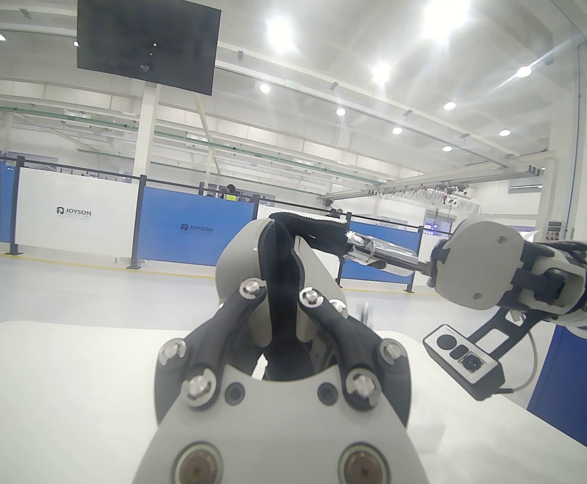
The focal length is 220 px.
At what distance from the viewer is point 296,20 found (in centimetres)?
305.3

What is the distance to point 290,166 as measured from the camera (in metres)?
5.857

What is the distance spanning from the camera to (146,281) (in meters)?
2.459

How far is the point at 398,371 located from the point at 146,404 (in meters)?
0.375

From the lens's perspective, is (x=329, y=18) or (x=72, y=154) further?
(x=72, y=154)

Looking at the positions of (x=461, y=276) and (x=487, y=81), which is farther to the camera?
(x=487, y=81)

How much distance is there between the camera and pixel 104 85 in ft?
11.417

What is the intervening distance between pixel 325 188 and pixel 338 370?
6.225m

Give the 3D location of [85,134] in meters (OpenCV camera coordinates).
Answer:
(-3.865, -2.086, 3.992)

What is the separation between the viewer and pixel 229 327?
0.078 metres

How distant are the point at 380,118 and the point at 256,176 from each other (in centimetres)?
316.4

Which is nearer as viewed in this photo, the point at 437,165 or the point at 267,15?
the point at 267,15

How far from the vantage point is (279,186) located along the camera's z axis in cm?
591.1

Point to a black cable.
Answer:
(321, 236)

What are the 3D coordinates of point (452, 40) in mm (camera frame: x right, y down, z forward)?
(2529, -3044, 2968)

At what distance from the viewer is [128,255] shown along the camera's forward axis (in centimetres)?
281.9

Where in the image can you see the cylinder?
(383,254)

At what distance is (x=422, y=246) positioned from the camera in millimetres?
3659

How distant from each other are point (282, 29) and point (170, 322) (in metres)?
4.242
